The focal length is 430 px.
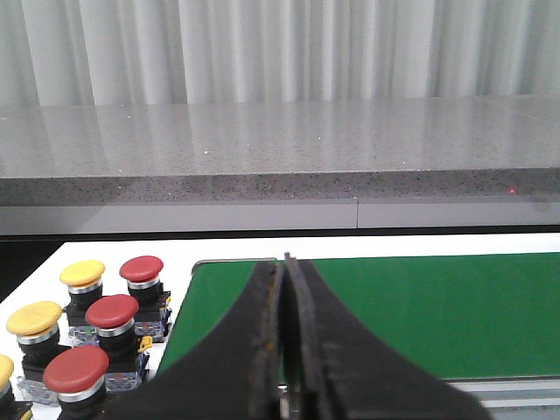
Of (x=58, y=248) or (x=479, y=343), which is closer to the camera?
(x=479, y=343)

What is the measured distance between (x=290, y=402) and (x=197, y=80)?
1.062 meters

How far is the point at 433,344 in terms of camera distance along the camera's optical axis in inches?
11.52

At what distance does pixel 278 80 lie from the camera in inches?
42.51

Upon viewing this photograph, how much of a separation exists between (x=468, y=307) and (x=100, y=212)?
19.07 inches

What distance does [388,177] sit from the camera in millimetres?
561

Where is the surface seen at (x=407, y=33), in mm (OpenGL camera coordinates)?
(305, 378, -1041)

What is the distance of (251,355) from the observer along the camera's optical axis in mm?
71

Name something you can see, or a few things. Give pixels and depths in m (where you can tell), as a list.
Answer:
- long green conveyor belt [421, 311]: 0.326 m
- yellow button [82, 273]: 0.385 m
- red button [141, 268]: 0.390 m
- grey speckled stone ledge [281, 144]

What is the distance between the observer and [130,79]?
43.40 inches

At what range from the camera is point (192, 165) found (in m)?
0.604

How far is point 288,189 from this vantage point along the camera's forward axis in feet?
1.882

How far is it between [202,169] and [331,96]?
60.0 centimetres

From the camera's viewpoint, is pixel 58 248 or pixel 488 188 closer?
pixel 488 188

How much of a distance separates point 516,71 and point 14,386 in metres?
1.183

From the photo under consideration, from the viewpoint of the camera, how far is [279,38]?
104.3cm

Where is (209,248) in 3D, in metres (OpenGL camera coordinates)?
(-0.096, -0.078, -0.577)

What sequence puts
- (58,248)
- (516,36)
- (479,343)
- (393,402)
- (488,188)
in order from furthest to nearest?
(516,36) → (58,248) → (488,188) → (479,343) → (393,402)
